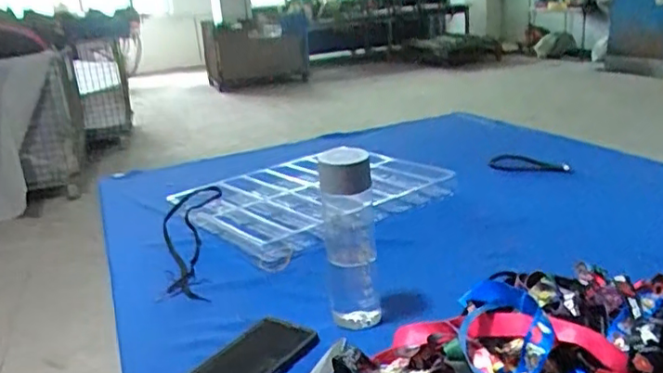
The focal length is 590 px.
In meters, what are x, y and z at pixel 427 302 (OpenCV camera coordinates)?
(0.118, 0.144, 0.727)

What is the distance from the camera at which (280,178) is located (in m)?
1.230

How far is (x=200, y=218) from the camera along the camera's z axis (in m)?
1.018

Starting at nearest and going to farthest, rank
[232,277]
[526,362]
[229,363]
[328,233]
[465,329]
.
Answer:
[526,362], [465,329], [229,363], [232,277], [328,233]

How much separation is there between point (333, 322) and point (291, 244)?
24.3 cm

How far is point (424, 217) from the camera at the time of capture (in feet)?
3.330

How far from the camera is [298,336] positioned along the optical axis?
66.2 centimetres

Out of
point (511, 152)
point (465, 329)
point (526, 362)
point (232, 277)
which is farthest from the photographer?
point (511, 152)

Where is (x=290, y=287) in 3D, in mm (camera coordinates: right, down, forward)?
(-56, 135, 793)

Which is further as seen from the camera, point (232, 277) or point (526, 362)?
point (232, 277)

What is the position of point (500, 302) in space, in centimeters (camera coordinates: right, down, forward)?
(15.3, 10.5, 53.4)

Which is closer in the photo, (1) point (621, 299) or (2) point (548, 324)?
(2) point (548, 324)

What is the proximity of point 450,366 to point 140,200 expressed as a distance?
0.823m

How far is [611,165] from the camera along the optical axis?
1112 millimetres

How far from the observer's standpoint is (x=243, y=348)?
2.131ft

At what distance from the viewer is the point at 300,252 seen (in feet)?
2.964

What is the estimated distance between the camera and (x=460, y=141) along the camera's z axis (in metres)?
1.396

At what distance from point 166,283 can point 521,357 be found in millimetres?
540

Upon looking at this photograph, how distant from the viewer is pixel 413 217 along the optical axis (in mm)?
1012

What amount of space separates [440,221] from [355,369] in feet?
1.610

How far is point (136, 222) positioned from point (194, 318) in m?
0.388

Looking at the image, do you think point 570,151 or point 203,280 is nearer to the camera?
point 203,280

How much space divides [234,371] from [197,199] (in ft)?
1.766
